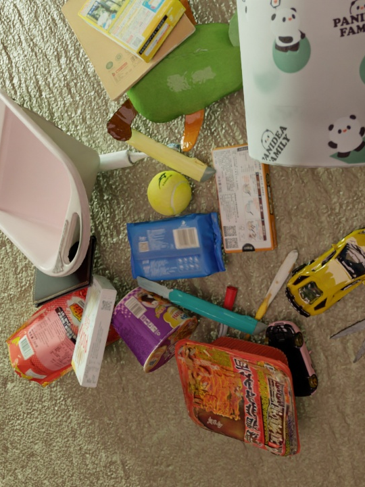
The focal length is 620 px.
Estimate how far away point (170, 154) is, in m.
0.896
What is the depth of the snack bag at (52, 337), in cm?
104.4
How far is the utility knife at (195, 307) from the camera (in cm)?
92.0
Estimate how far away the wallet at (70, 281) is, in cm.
101.4
